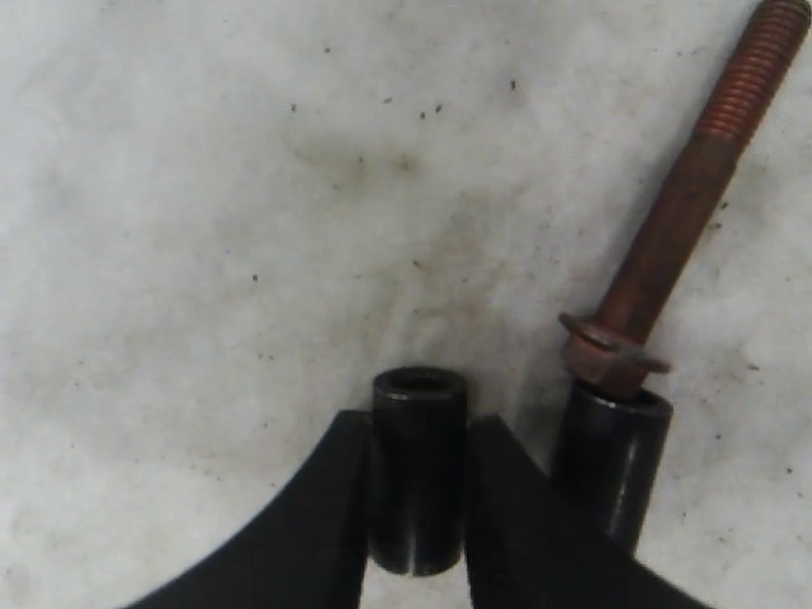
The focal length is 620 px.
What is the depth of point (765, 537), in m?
0.127
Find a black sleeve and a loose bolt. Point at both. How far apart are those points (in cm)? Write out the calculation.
Black sleeve: pixel (418, 496), depth: about 10.9 cm
Loose bolt: pixel (673, 216), depth: about 10.7 cm
Gap in the image plane: about 6.5 cm
Depth gap = 10.9 - 10.7 = 0.2 cm
Total distance = sqrt(gap in the image plane^2 + depth gap^2) = sqrt(6.5^2 + 0.2^2) = 6.5 cm
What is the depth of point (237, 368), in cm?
12.2
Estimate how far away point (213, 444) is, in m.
0.124
